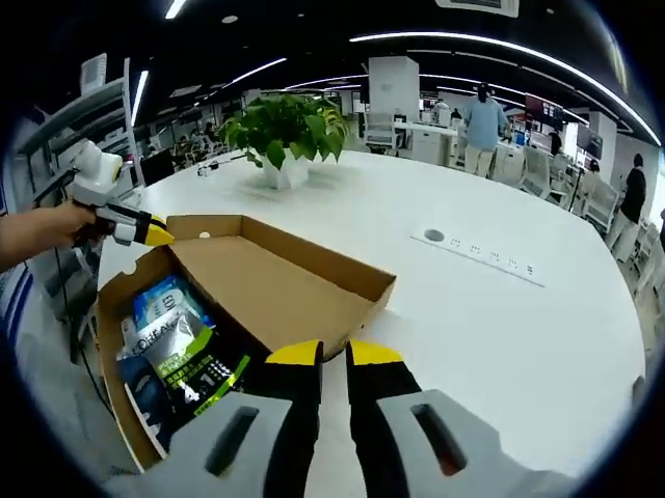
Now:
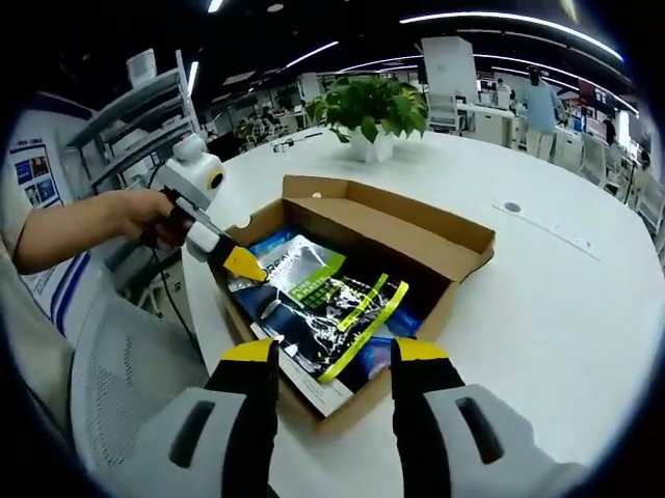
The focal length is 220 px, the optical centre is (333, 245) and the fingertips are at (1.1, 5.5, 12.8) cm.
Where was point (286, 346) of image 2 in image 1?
[151, 424]
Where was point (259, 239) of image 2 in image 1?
[146, 286]
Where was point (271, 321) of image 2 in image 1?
[142, 396]
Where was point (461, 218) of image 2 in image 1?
[358, 262]
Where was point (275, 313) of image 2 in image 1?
[145, 389]
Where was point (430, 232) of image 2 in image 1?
[320, 278]
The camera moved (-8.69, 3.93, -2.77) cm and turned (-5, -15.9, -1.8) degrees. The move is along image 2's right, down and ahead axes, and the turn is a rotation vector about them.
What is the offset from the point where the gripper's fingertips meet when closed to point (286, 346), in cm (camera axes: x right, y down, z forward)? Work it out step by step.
Match in image 1: (151, 424)
Lens distortion: too large to triangulate
Depth by eye ≈ 16.8 cm
Right of the camera ≈ -4.0 cm
Down from the camera ≈ 8.5 cm
From the fingertips = (right, down, depth) − fingertips = (-4.0, 8.5, 16.8) − (1.1, 5.5, 12.8) = (-5.1, 3.0, 4.0) cm
Between the fingers? no
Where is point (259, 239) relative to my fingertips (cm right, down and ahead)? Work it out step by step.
Match in image 1: (146, 286)
Lens distortion: too large to triangulate
Depth by eye ≈ 34.5 cm
Right of the camera ≈ -12.2 cm
Down from the camera ≈ -1.0 cm
From the fingertips = (right, down, depth) − fingertips = (-12.2, -1.0, 34.5) − (1.1, 5.5, 12.8) = (-13.3, -6.5, 21.7) cm
Between the fingers? no
